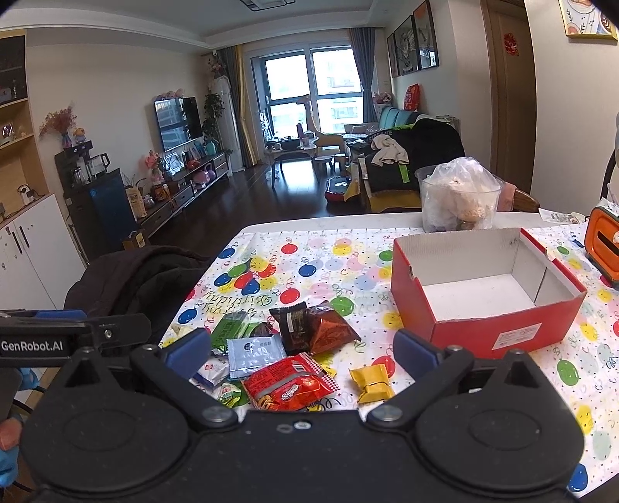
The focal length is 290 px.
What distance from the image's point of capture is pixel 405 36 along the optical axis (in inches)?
89.30

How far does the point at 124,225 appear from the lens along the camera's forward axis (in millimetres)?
1974

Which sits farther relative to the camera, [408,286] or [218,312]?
[218,312]

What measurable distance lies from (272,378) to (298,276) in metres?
0.268

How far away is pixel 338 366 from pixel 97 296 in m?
0.475

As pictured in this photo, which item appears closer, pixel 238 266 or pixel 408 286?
pixel 408 286

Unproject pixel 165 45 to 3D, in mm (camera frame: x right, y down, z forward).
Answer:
(-1733, -2723, 2500)

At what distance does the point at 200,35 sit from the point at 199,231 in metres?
3.039

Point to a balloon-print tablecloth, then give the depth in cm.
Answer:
(309, 252), 65.1 cm

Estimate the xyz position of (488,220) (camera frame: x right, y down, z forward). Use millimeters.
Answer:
(420, -102, 562)

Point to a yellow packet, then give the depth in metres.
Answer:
[372, 384], 0.326 metres

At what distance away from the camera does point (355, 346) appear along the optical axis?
404 millimetres

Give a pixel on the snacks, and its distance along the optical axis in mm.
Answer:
(288,382), 318 mm

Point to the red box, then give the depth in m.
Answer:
(484,333), 0.285 m

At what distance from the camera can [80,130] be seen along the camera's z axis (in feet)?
5.148

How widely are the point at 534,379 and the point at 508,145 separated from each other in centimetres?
241.1

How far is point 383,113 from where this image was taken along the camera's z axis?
11.737ft

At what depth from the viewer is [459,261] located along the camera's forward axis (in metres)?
0.467

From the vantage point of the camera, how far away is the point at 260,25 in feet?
9.808

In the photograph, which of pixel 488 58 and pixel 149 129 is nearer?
pixel 488 58

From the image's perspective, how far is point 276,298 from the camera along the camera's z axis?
0.525 metres
